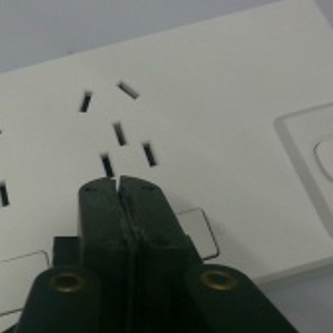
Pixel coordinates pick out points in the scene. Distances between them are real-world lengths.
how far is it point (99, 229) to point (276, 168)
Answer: 66 mm.
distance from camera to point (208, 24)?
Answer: 151 mm.
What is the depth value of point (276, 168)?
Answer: 129 mm.
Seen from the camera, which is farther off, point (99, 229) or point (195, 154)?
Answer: Point (195, 154).
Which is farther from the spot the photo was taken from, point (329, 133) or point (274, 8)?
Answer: Point (274, 8).
